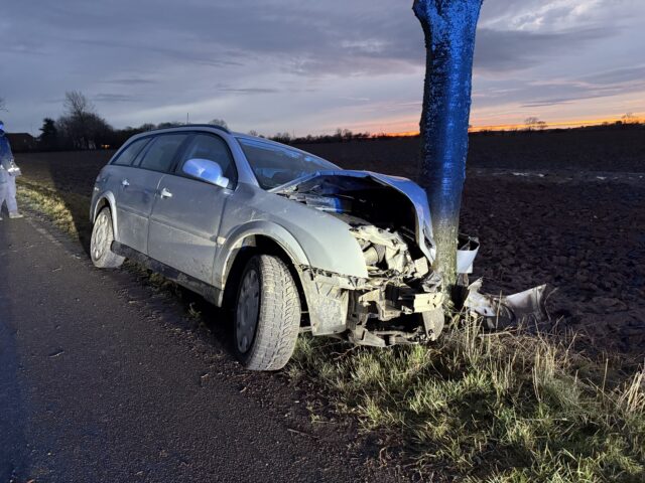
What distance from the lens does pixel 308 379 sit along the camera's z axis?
11.2 ft

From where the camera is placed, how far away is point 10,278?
553 centimetres

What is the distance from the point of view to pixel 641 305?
528 cm

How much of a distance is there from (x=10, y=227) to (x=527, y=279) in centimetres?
874

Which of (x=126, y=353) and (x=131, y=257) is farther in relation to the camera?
(x=131, y=257)

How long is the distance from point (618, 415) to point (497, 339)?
981 millimetres

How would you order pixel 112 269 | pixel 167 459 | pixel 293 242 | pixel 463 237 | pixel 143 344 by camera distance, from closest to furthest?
pixel 167 459 → pixel 293 242 → pixel 143 344 → pixel 463 237 → pixel 112 269

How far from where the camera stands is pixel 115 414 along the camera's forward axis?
2.90 m

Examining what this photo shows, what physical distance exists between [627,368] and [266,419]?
9.29 feet

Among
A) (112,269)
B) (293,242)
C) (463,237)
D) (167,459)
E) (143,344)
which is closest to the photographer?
(167,459)

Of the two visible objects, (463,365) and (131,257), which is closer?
(463,365)

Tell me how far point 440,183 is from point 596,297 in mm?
2642

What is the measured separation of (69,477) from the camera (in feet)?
7.75

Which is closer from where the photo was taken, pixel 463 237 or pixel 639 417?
pixel 639 417

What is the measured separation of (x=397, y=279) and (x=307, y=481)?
4.72 feet

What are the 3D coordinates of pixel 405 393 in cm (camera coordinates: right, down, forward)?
(53, 97, 305)

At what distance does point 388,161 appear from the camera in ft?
101

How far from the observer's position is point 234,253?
3.73m

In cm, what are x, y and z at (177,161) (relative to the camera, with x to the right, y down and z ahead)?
(-143, -79, 472)

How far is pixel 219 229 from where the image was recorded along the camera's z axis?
12.6 feet

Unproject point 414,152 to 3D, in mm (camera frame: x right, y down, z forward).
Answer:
(7655, -7404, 39719)

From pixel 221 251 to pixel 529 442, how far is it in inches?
98.0

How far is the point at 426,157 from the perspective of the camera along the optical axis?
436cm
